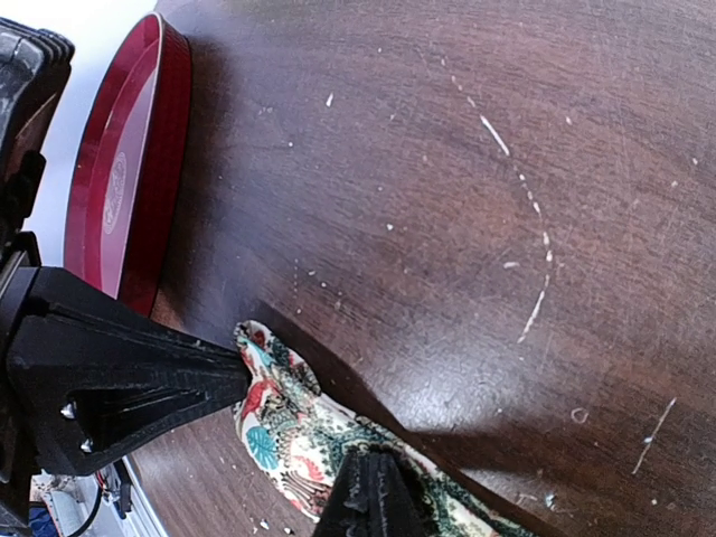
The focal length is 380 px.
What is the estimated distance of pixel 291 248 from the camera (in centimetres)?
12.5

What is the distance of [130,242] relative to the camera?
16.5 centimetres

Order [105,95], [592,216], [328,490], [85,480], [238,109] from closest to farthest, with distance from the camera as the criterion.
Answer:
1. [592,216]
2. [328,490]
3. [238,109]
4. [105,95]
5. [85,480]

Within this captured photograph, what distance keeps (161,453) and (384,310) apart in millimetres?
193

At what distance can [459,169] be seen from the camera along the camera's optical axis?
89 millimetres

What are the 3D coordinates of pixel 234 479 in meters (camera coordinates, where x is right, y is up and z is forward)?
(-0.056, -0.093, 0.142)

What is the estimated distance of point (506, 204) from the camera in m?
0.081

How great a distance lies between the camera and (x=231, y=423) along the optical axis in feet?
0.471

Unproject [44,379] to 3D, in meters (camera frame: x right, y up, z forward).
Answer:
(-0.085, -0.030, 0.074)

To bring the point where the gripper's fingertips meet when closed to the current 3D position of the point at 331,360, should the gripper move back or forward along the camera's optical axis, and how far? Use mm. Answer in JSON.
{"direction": "forward", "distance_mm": 18}

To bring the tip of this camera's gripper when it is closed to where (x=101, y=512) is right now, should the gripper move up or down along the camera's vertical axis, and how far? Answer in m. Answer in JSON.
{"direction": "down", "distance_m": 0.271}

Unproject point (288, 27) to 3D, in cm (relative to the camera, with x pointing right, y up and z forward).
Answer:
(-3.2, 10.3, 14.0)

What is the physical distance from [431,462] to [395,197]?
7.0 centimetres

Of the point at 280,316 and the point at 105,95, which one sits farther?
the point at 105,95

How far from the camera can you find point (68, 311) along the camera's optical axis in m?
0.090

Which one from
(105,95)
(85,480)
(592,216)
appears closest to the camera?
(592,216)

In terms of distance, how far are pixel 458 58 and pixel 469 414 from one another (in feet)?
0.300

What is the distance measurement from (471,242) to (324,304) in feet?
0.160

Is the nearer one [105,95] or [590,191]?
[590,191]

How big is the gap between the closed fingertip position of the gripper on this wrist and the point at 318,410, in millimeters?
23

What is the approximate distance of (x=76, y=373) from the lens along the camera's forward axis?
3.16 inches

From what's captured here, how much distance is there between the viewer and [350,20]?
0.383 ft

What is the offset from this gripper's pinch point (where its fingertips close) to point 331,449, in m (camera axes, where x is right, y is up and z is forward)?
(-0.010, 0.003, 0.006)

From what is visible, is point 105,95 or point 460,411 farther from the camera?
point 105,95

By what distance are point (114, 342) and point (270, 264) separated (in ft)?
0.196

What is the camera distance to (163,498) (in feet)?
0.646

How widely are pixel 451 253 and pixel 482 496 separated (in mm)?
61
